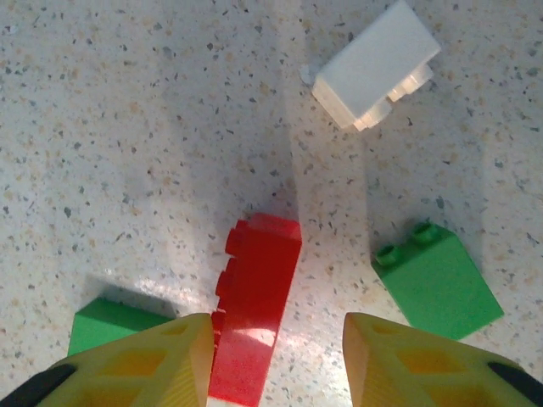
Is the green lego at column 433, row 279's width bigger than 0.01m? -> yes
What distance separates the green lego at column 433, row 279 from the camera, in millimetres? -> 121mm.
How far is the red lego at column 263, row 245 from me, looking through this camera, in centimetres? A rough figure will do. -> About 11cm.
